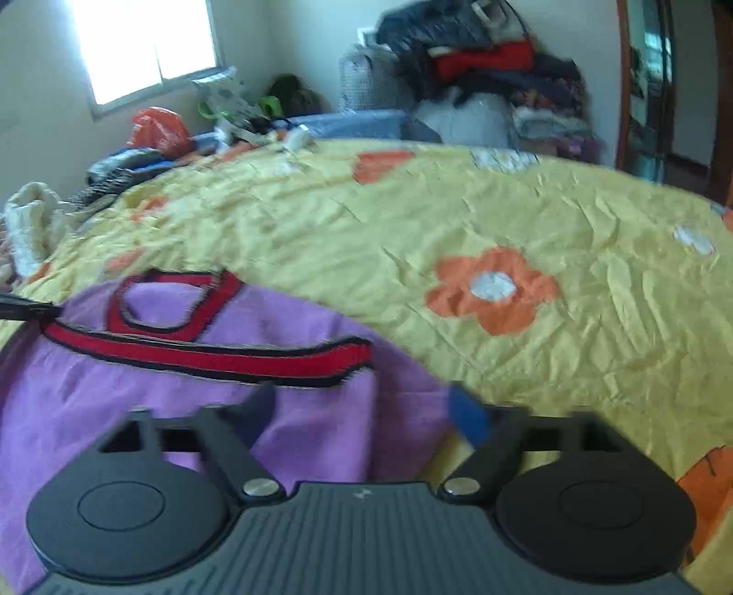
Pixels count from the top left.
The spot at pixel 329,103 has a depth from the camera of 98.9 inches.
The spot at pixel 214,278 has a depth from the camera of 10.8 inches.
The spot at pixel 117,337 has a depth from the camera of 9.2 inches.
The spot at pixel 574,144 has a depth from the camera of 55.9 inches.
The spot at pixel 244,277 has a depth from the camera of 11.5 inches.
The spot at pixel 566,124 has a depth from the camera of 52.9 inches.
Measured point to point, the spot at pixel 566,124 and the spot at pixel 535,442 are 74.5 inches apart.
